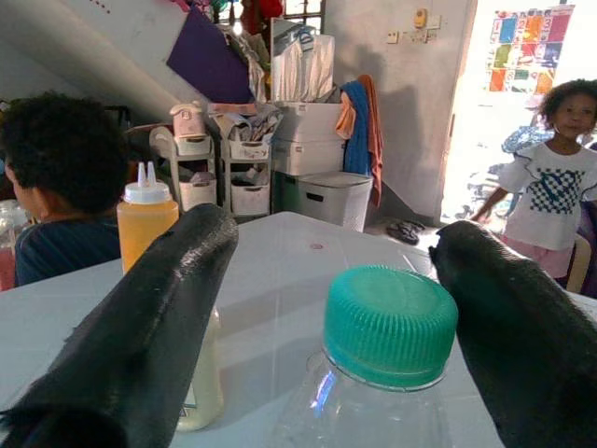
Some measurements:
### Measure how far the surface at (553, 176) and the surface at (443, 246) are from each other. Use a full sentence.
Between the surface at (553, 176) and the surface at (443, 246), the distance is 155 cm.

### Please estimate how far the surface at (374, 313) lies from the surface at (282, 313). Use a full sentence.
From the surface at (374, 313) to the surface at (282, 313) it is 40 cm.

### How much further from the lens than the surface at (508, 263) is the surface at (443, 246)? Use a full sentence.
Taking the surface at (508, 263) as the reference, the surface at (443, 246) is farther away by 2 cm.

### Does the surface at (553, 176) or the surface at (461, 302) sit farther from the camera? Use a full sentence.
Between the surface at (553, 176) and the surface at (461, 302), the object deeper in the scene is the surface at (553, 176).

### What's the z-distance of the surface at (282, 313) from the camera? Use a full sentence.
Judging by eye, the surface at (282, 313) is 47 cm from the camera.

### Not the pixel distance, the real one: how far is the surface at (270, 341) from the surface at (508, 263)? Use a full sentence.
The actual distance between the surface at (270, 341) and the surface at (508, 263) is close to 36 cm.

